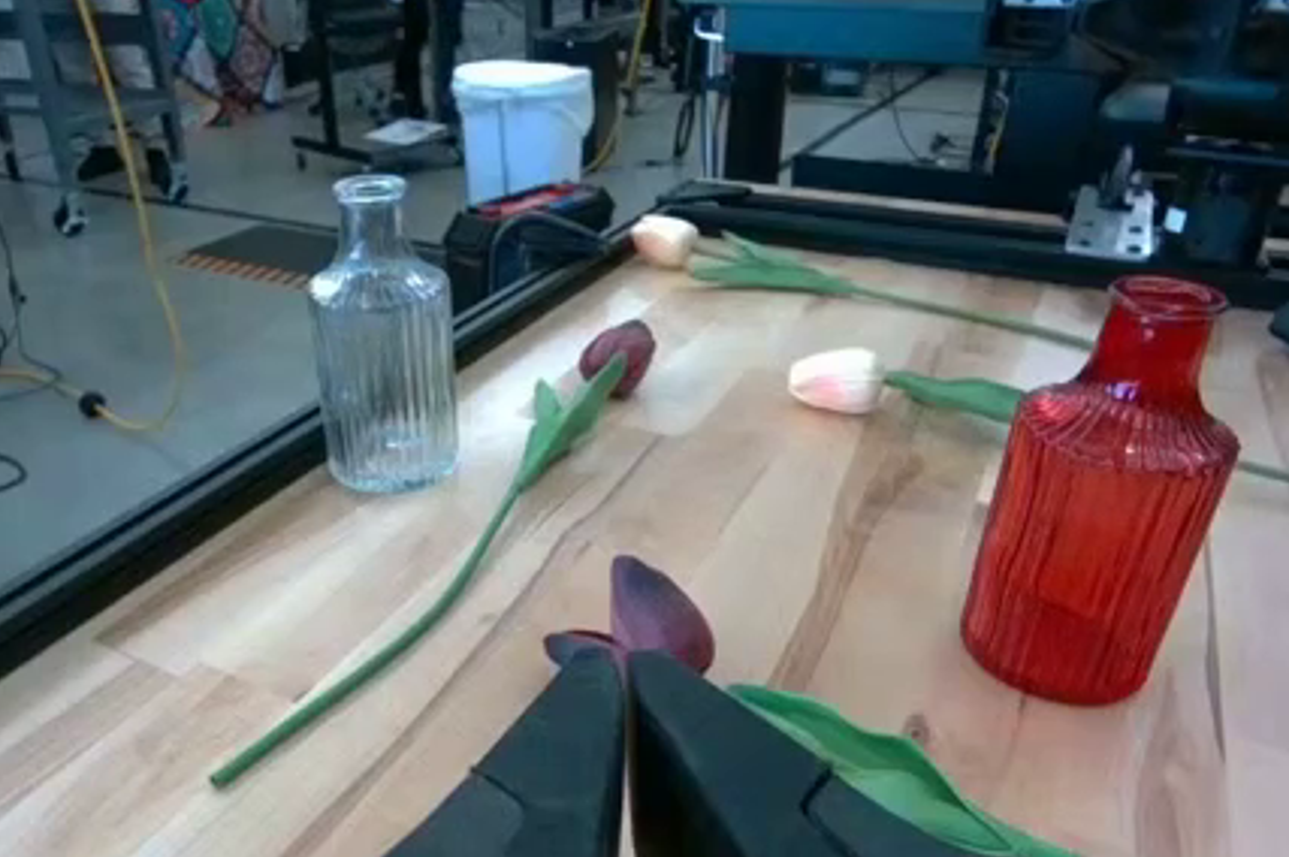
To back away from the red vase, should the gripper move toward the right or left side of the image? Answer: left
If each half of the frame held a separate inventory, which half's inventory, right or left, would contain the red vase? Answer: right
